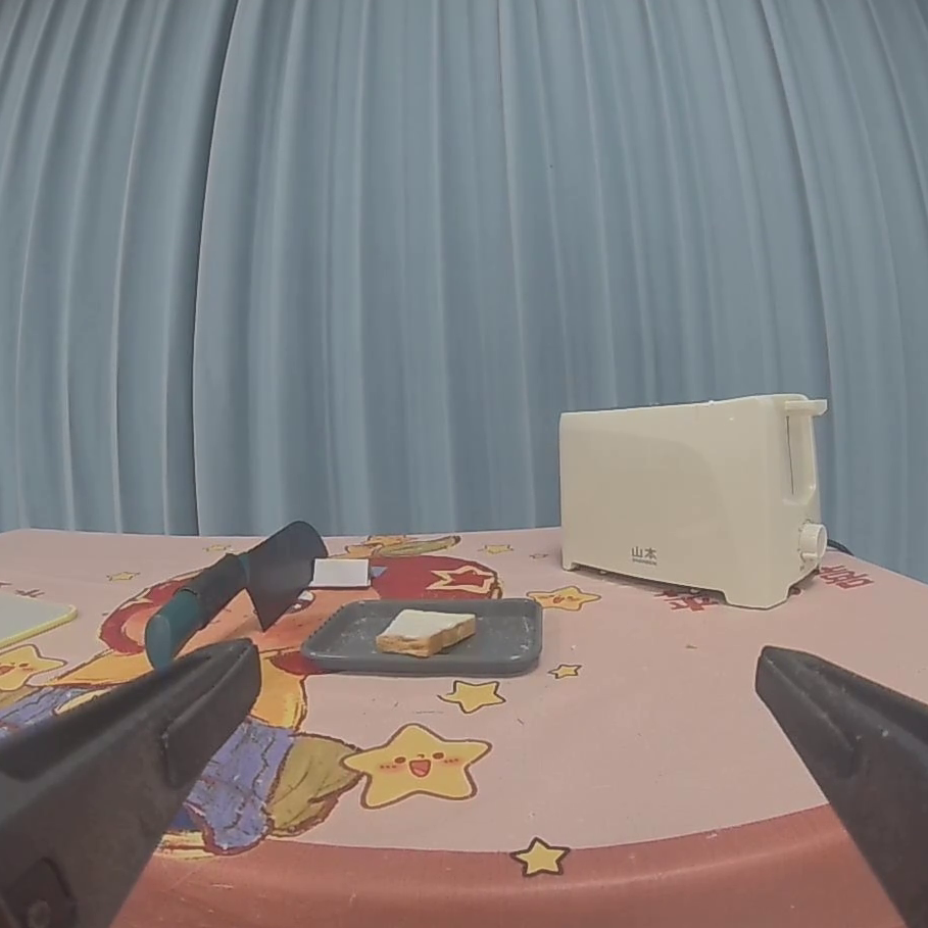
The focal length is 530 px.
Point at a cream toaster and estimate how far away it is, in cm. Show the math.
Location: (686, 492)
Opposite edges: (693, 403), (693, 587)
Span in the image = 587 - 403 = 184 px
Actual span ≈ 14.9 cm
Depth = focal length * actual span / span in the image = 530 * 14.9 / 184 = 42.9 cm
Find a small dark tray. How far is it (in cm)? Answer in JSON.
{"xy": [339, 645], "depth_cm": 33.3}
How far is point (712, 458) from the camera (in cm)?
39.6
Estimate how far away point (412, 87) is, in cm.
129.1
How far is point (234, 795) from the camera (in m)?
0.18
